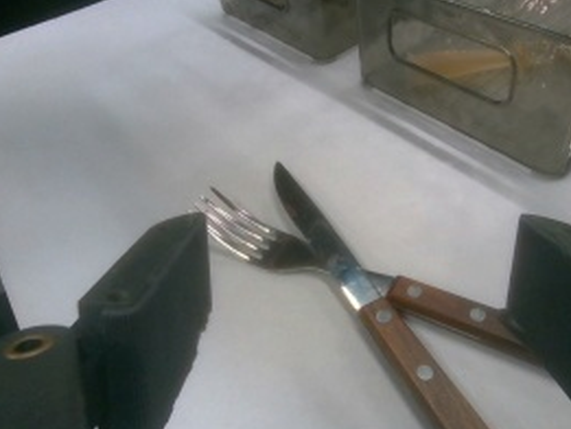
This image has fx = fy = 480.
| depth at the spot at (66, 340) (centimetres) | 6.6 |
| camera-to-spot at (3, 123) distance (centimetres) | 36.6 |
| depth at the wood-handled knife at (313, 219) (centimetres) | 23.6 |
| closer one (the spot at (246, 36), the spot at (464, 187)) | spot at (464, 187) |
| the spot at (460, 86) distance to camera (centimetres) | 25.2 |
